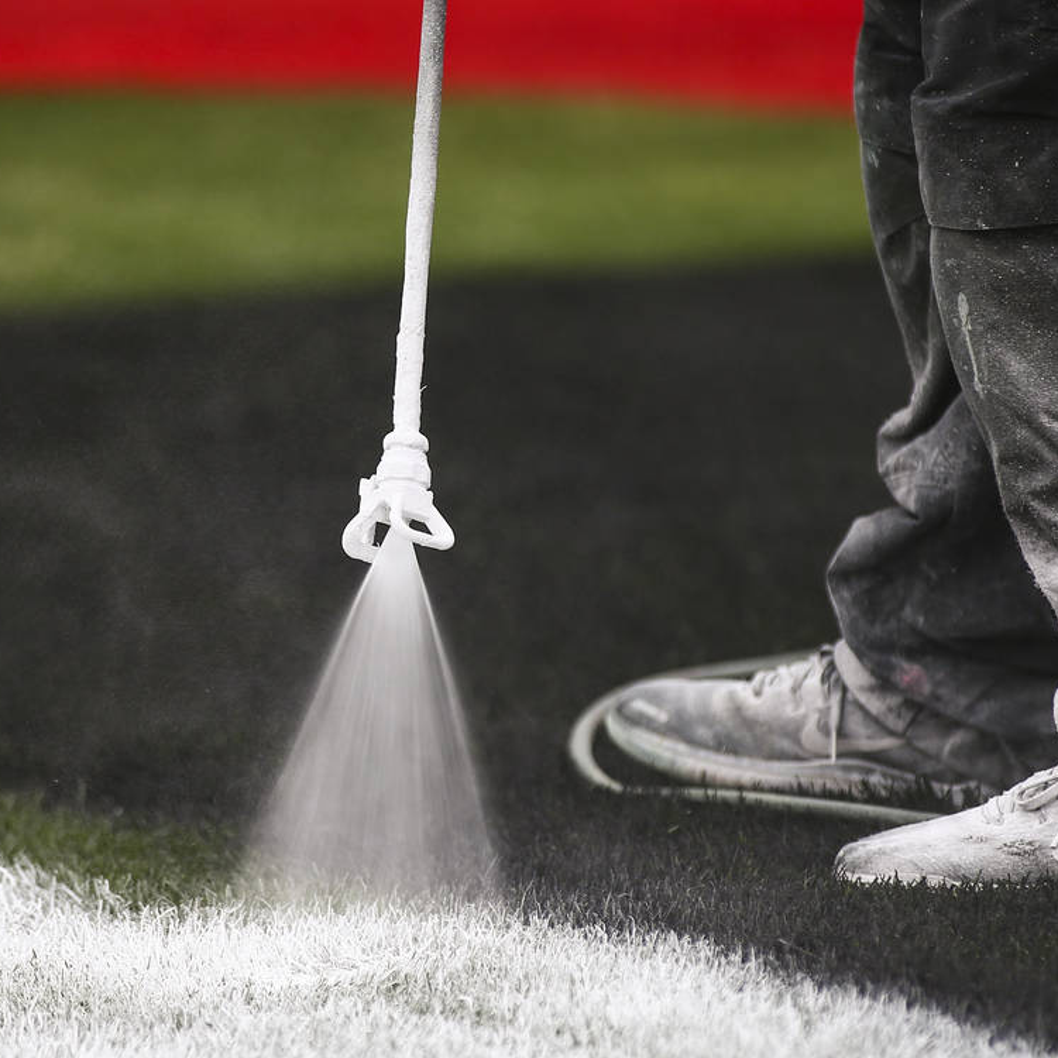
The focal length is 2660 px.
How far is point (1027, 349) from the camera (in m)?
1.43
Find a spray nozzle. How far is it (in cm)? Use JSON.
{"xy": [398, 500], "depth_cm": 146.9}
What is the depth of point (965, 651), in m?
1.68
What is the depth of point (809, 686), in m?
1.72
